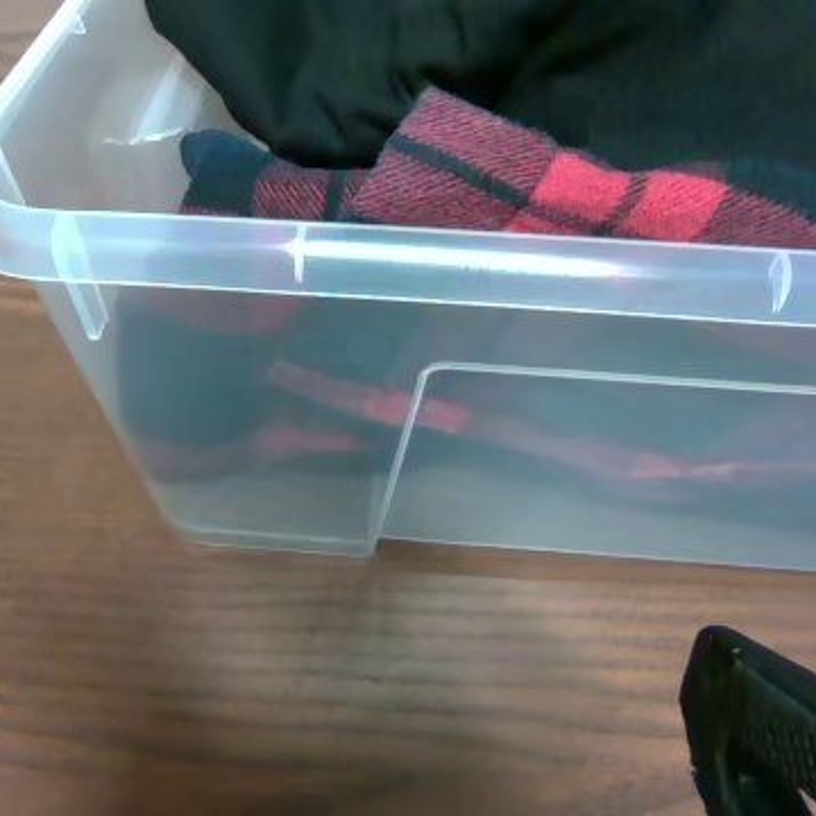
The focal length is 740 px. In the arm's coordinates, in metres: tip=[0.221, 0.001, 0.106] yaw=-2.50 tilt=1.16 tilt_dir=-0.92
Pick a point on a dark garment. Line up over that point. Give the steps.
Dark garment: pixel (660, 82)
Where the gripper would land: below the image
Gap right in the image ~ 0.076 m
Gap up in the image ~ 0.124 m
Image right, in the arm's axes = (cos(yaw), sin(yaw)) = (cos(-2.50), sin(-2.50)) = (-0.801, -0.598)
Image up, in the arm's axes = (-sin(yaw), cos(yaw)) = (0.598, -0.801)
Move = gap right * image right + gap up * image up = 0.076 * (-0.801, -0.598) + 0.124 * (0.598, -0.801) = (0.013, -0.145) m
Goal = tip + move = (0.221, 0.001) + (0.013, -0.145) = (0.234, -0.144) m
Length of the move = sqrt(0.013**2 + (-0.145)**2) = 0.146 m
Lined up before the move (within 0.02 m)? 0.146 >= 0.02, so no
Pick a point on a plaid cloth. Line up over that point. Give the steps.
Plaid cloth: pixel (298, 400)
Where the gripper would land: below the image
Gap right in the image ~ -0.003 m
Gap up in the image ~ 0.076 m
Image right, in the arm's axes = (cos(yaw), sin(yaw)) = (cos(-2.50), sin(-2.50)) = (-0.801, -0.598)
Image up, in the arm's axes = (-sin(yaw), cos(yaw)) = (0.598, -0.801)
Move = gap right * image right + gap up * image up = -0.003 * (-0.801, -0.598) + 0.076 * (0.598, -0.801) = (0.048, -0.059) m
Goal = tip + move = (0.221, 0.001) + (0.048, -0.059) = (0.269, -0.058) m
Length of the move = sqrt(0.048**2 + (-0.059)**2) = 0.076 m
Lined up before the move (within 0.02 m)? 0.076 >= 0.02, so no
